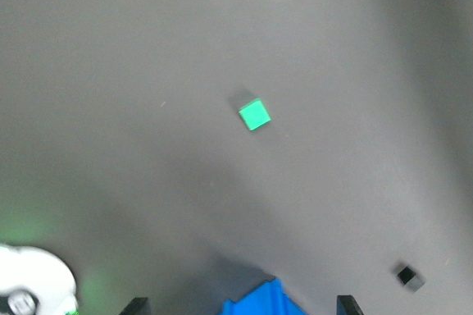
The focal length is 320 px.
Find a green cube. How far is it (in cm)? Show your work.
Pixel: (254, 113)
Edges: (247, 103), (261, 126)
Apparent size = √((261 − 247)² + (126 − 103)²) = 27 px
Real size ≈ 4.0 cm
Distance = focal length × real size ÷ apparent size = 320 × 4.0 ÷ 27 = 47.4 cm
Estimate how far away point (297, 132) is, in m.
0.550
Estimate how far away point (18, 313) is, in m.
0.529
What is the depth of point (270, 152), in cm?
56.3
